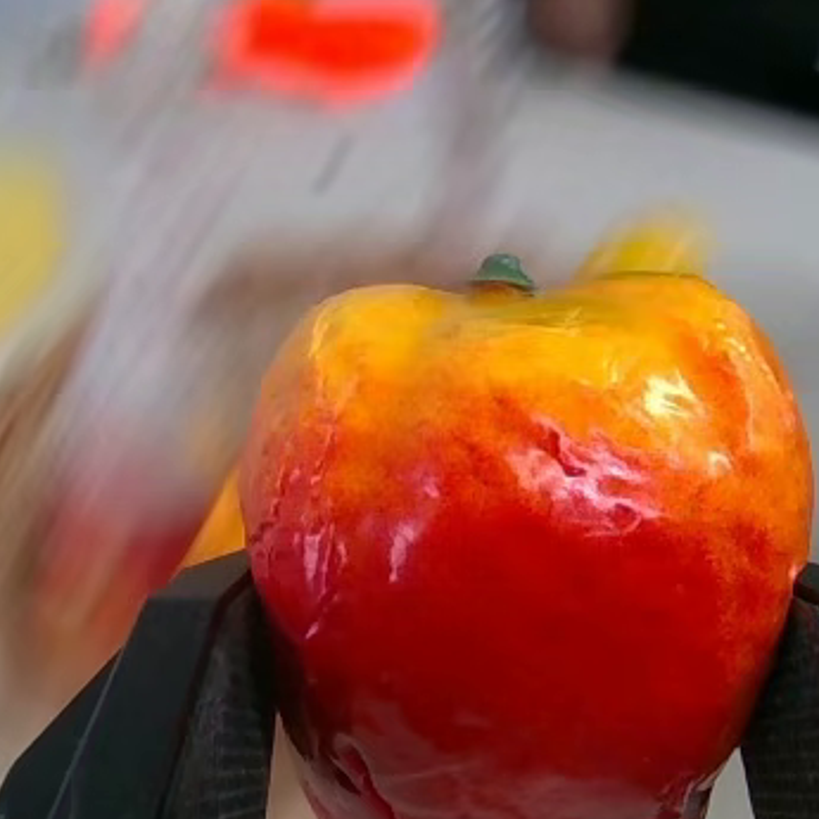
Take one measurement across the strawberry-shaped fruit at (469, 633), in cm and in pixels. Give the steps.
True size ≈ 4.7 cm
Edge pixels: (281, 675), (805, 560)
Size in pixels = √((805 − 281)² + (675 − 560)²) = 536 px
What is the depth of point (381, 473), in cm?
7.4
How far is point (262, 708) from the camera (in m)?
0.09
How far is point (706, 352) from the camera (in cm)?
7.9
